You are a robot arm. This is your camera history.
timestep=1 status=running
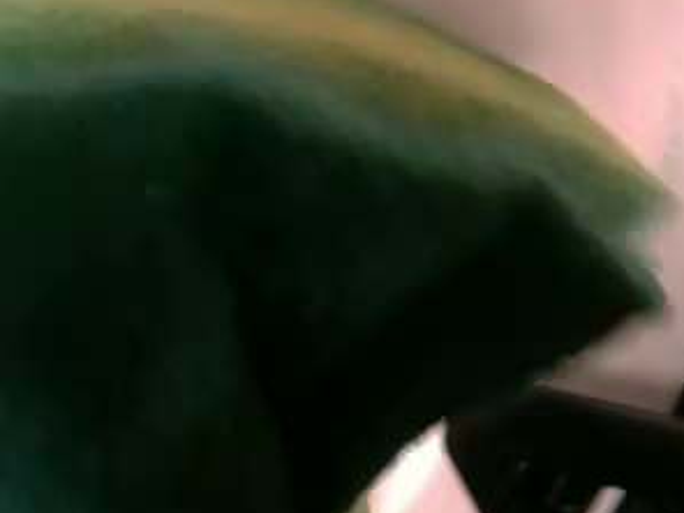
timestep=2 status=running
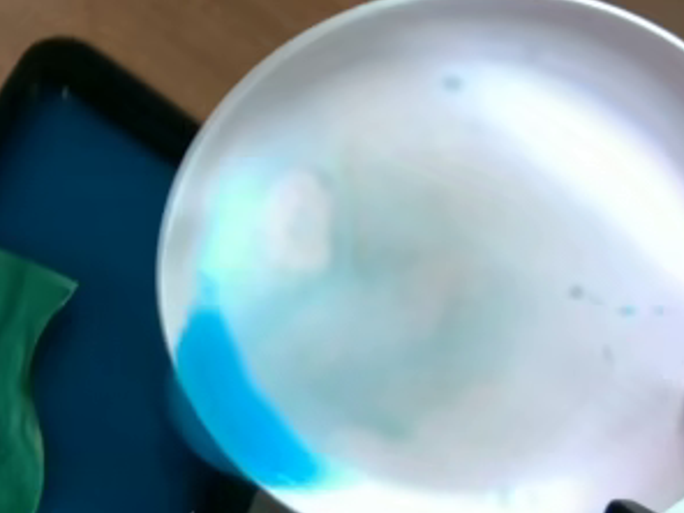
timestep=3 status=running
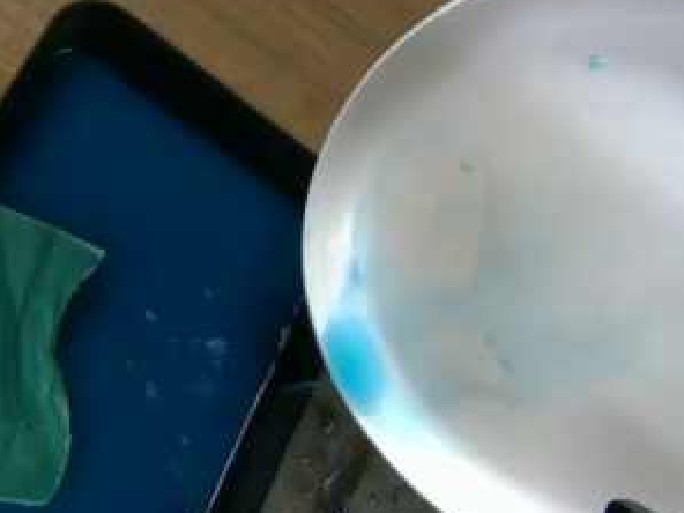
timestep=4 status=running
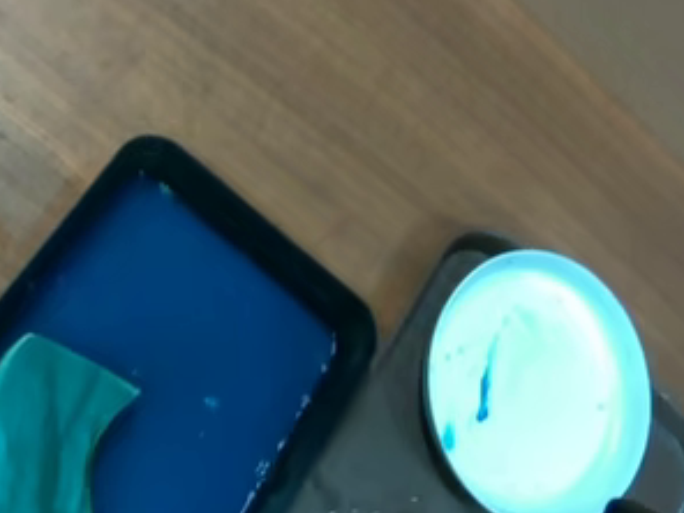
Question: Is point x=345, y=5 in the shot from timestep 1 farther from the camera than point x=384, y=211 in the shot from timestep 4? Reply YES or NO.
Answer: NO

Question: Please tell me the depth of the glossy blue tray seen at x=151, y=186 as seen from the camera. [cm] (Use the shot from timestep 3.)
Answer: 35.9

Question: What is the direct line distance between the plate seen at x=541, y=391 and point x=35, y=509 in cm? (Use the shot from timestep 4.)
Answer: 35.5

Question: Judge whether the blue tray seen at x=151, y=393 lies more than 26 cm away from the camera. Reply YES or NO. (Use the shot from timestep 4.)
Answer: YES

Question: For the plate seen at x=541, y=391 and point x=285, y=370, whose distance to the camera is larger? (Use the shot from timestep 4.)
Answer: plate seen at x=541, y=391

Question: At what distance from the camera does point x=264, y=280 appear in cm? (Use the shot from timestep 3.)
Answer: 38.7

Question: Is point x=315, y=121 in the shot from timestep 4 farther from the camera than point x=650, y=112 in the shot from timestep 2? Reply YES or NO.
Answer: YES

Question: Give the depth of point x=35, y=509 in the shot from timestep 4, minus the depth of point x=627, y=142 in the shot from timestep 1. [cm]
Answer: 20.9

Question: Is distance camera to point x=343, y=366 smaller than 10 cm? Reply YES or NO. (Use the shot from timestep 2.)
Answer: NO

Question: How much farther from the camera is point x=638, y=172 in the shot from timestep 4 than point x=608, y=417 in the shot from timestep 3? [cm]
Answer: 44.4

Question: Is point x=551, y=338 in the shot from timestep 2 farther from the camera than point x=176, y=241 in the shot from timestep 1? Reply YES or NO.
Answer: YES

